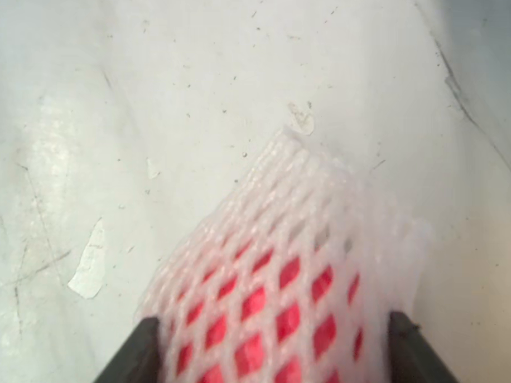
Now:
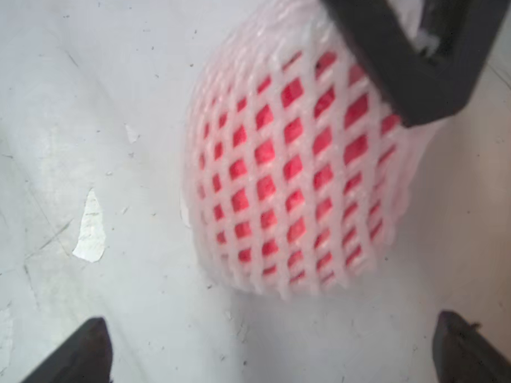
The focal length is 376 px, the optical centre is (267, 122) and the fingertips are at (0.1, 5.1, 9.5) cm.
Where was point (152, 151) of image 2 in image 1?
[169, 192]
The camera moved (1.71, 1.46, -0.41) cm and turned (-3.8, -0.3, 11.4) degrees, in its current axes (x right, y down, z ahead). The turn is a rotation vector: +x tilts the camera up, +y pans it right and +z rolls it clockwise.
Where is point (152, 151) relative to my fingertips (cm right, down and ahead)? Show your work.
Match in image 1: (169, 192)
Lens distortion: small
Without the rotation = (169, 192) rotated by (3.8, 0.3, -11.4) degrees = (185, 184)
Parallax in x = 185 - 152 = 33 px
Pixels from centre = 185 - 267 = -82 px
Depth = (focal length × move right - pixels from centre × move ahead) / parallax = (376 × 1.71 - (-82) × (-0.41)) / 33 = (642.96 - 33.62) / 33 = 609.34 / 33 = 18.5 cm
Right of the camera = (x - centre x) × depth / focal length = (152 - 267) × 18.5 / 376 = -5.7 cm
Down from the camera = (y - centre y) × depth / focal length = (151 - 122) × 18.5 / 376 = 1.4 cm
Offset = (right, down, depth) - fingertips = (-5.7, 1.4, 18.5) - (0.1, 5.1, 9.5) = (-5.8, -3.7, 9.0) cm
Between the fingers? no
